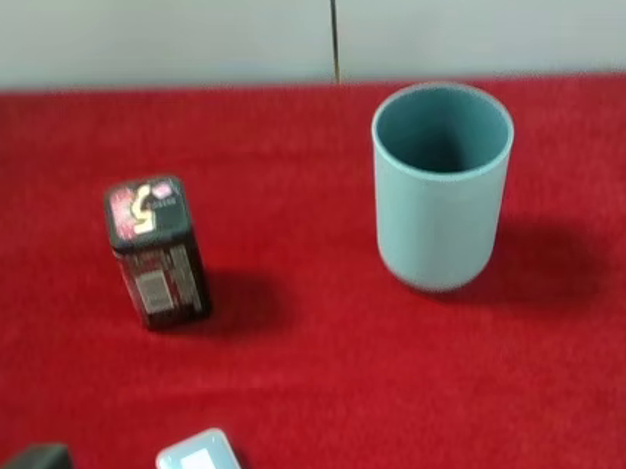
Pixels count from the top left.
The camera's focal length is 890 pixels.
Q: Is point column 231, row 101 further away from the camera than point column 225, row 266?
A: yes
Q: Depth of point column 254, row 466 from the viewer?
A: ~44.7 cm
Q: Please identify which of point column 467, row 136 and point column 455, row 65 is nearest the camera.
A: point column 467, row 136
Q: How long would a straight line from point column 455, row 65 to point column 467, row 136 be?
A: ~18.6 cm
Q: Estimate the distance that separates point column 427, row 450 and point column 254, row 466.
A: ~8.8 cm
